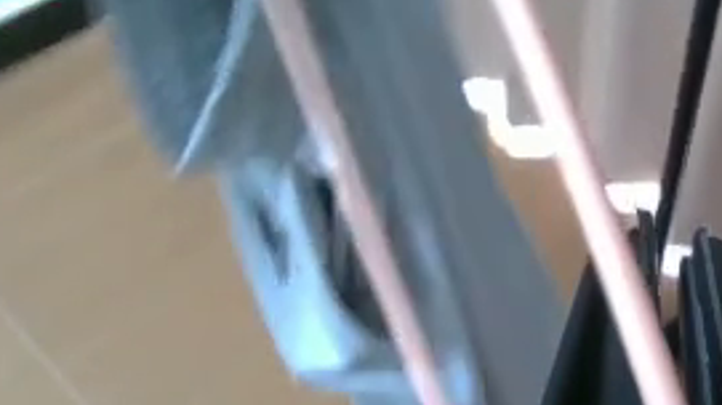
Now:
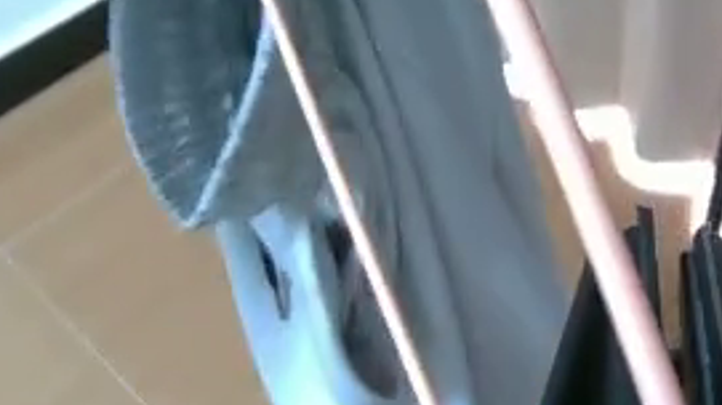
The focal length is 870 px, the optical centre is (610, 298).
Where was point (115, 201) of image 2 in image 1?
[62, 192]
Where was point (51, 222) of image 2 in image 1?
out of view
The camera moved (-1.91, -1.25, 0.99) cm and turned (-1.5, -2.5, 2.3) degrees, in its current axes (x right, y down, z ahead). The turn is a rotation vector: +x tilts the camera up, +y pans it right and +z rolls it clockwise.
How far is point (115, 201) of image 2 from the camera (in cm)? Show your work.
Same point in image 1: (62, 192)
Lens distortion: small
With the camera's turn undone = (62, 192) rotated by (1.5, 2.5, -2.3) degrees = (108, 193)
Shift in y = 193 - 201 = -8 px, too small to triangulate
Depth by eye ≈ 132.3 cm
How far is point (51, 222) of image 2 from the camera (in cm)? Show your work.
Same point in image 1: out of view, so can't triangulate
Depth by eye ≈ 131.5 cm
